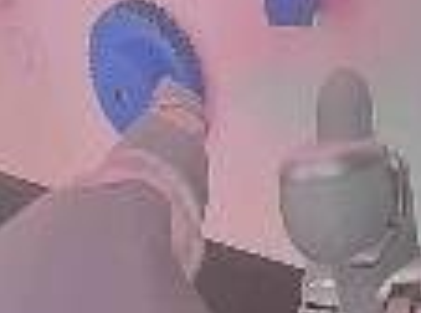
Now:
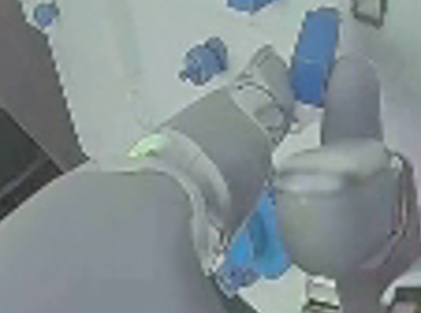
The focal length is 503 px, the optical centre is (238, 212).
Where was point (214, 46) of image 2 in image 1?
out of view
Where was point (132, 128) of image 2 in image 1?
[10, 80]
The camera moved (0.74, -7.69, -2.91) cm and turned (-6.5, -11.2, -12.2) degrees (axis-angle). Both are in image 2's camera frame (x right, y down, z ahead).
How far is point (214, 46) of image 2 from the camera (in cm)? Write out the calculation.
Same point in image 1: out of view, so can't triangulate
Estimated depth ≈ 21.1 cm
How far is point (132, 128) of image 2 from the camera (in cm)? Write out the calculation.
Same point in image 1: (10, 80)
Lens distortion: too large to triangulate
Estimated depth ≈ 33.0 cm
